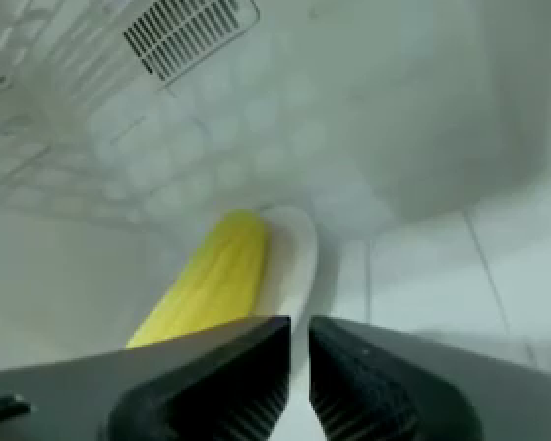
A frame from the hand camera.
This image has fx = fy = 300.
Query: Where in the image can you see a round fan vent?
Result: I can't find the round fan vent in this picture.
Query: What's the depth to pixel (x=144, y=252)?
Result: around 31.3 centimeters
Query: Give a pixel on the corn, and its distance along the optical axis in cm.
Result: (x=205, y=278), 17.4 centimeters
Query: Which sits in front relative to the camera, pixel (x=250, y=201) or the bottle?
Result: I don't see the bottle anywhere in the frame.
